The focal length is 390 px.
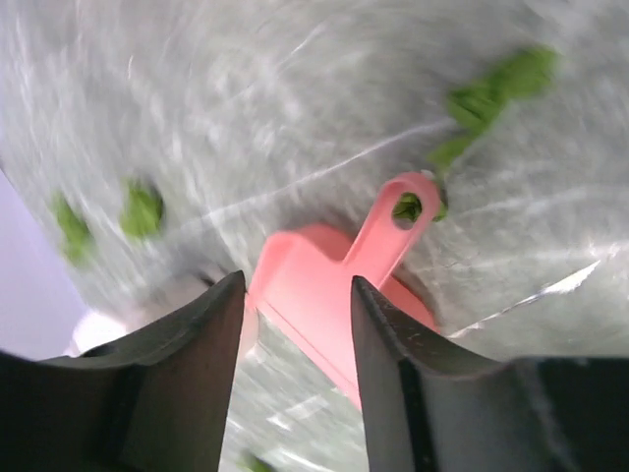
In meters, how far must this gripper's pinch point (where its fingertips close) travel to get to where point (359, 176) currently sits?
0.112

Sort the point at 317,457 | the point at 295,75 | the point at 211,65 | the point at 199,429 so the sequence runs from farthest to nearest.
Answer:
the point at 317,457 > the point at 211,65 > the point at 295,75 > the point at 199,429

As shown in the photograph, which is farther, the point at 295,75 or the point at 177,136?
the point at 177,136

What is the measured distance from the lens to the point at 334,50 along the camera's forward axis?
0.733 feet

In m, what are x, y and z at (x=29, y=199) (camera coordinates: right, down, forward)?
(-0.460, -0.064, 0.618)

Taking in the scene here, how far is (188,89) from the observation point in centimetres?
30.9

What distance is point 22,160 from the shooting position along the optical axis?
585 mm

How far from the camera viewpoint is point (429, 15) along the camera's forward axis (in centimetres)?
18.7

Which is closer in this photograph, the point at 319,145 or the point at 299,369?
the point at 319,145

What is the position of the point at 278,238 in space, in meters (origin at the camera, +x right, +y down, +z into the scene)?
(-0.023, 0.000, 0.259)

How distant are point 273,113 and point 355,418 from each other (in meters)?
0.245

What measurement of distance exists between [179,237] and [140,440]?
340 millimetres

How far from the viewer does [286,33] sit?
0.783ft

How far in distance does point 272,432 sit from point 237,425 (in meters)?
0.061

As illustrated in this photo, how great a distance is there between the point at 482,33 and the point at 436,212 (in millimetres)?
87

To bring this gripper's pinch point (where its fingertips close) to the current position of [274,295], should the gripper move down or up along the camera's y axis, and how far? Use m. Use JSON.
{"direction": "down", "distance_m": 0.024}

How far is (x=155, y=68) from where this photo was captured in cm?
32.5

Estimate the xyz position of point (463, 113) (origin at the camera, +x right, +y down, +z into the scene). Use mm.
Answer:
(71, -59, 182)

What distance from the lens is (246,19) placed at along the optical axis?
25.4cm

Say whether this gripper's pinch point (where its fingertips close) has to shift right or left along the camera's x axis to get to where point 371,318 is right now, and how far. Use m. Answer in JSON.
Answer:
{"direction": "right", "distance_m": 0.021}

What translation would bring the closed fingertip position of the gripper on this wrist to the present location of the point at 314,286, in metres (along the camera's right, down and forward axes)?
(0.006, 0.014, 0.106)

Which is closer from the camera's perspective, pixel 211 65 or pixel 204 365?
pixel 204 365

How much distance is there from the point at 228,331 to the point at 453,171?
0.147 m

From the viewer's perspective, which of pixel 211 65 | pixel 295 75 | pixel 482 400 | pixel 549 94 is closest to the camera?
pixel 482 400

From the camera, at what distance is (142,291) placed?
0.472 metres

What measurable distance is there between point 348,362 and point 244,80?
20.9cm

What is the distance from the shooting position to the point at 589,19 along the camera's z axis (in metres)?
0.154
